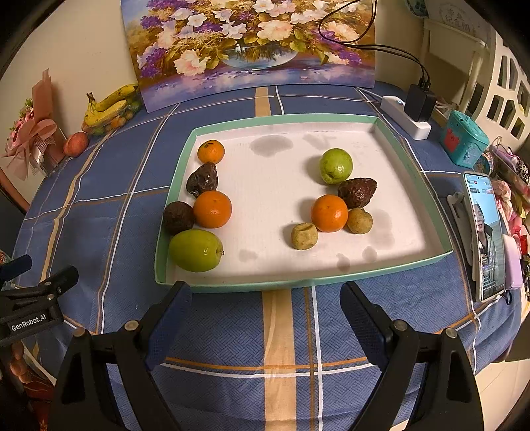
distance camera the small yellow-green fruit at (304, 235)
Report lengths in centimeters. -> The depth is 17.2 cm.
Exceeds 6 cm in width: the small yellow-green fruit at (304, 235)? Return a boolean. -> False
